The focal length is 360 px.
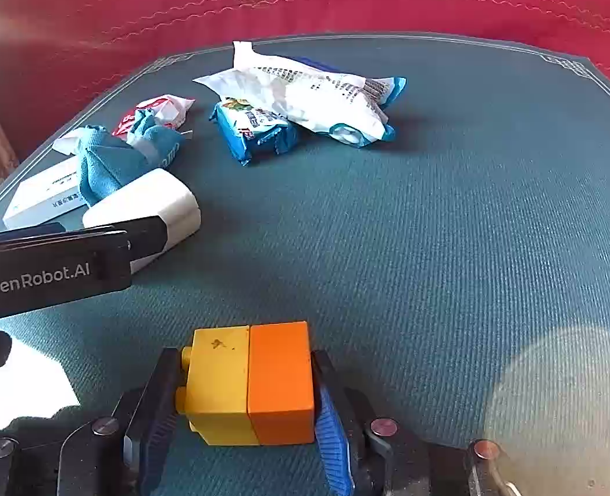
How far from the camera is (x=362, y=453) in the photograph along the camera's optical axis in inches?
2.87

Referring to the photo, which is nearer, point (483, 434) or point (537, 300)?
point (483, 434)

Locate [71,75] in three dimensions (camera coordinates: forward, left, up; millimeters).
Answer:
(621, 509, 406)

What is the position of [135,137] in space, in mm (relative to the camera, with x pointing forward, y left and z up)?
(232, 121, 83)

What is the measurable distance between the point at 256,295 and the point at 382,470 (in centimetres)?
10.9

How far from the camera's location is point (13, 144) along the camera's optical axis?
743 millimetres

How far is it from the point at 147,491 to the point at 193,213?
156 millimetres

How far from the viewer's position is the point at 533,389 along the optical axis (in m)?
0.12

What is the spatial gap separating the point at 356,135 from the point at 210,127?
0.14 meters

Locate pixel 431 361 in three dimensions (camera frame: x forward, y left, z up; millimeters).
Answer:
(133, -52, -44)

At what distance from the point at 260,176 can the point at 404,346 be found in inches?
5.78

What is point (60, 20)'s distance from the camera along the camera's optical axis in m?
0.53

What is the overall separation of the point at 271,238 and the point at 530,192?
0.17 meters

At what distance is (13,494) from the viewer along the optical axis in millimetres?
41

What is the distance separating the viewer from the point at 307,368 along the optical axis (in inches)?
4.04

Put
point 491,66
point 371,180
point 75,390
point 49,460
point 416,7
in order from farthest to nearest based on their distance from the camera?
1. point 416,7
2. point 491,66
3. point 371,180
4. point 75,390
5. point 49,460

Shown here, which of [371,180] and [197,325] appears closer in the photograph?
[197,325]

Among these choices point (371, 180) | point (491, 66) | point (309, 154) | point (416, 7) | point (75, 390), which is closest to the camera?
point (75, 390)

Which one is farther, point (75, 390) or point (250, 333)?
point (75, 390)

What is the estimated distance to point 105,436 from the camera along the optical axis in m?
0.06

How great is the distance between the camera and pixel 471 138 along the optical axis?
246 mm

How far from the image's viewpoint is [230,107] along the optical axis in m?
0.27
